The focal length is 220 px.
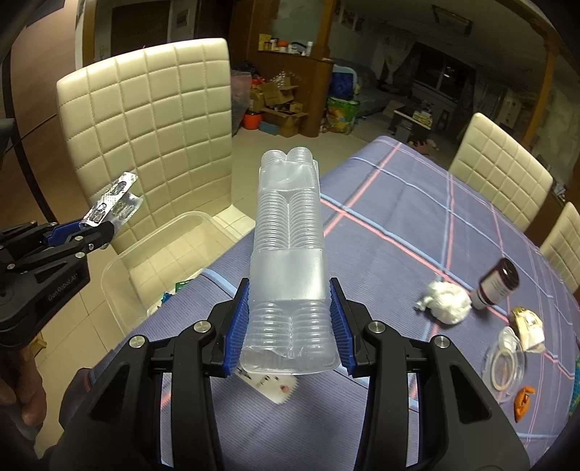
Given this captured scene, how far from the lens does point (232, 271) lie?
19.9 centimetres

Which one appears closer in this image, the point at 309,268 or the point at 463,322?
the point at 309,268

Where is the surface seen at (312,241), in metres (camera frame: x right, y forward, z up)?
(0.013, 0.124, -0.005)

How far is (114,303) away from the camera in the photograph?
27.9cm

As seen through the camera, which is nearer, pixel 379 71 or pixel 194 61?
pixel 194 61

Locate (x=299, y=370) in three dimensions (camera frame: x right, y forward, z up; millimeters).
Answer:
(4, 88, -63)

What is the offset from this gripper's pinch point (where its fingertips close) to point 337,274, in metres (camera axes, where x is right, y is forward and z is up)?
(0.046, 0.083, -0.004)

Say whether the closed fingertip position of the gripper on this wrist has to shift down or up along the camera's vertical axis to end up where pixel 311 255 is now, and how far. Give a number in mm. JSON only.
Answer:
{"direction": "up", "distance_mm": 25}

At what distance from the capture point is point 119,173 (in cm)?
34.0

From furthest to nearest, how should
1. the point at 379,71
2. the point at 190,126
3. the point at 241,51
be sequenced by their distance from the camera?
the point at 379,71, the point at 241,51, the point at 190,126

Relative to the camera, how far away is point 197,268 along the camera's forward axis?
0.530 meters

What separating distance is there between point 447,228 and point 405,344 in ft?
1.019

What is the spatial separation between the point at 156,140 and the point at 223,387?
1.498 feet

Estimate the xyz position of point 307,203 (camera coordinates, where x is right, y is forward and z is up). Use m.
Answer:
(0.011, 0.142, 0.019)

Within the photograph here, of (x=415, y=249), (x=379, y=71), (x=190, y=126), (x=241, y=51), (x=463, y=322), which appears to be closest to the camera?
(x=463, y=322)

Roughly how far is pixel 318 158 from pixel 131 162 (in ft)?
5.762

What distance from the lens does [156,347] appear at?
65 mm

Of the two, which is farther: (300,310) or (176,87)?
(176,87)

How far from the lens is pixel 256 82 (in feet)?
6.221

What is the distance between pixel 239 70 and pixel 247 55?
0.723 ft

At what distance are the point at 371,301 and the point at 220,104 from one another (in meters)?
0.498

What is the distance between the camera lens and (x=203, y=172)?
527 mm

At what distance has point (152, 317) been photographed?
6.22 inches

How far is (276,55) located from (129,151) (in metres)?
2.239

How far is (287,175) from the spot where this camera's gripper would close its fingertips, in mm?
82

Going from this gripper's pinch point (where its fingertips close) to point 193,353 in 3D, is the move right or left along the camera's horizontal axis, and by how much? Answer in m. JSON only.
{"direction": "left", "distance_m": 0.032}

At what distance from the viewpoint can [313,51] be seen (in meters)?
1.622
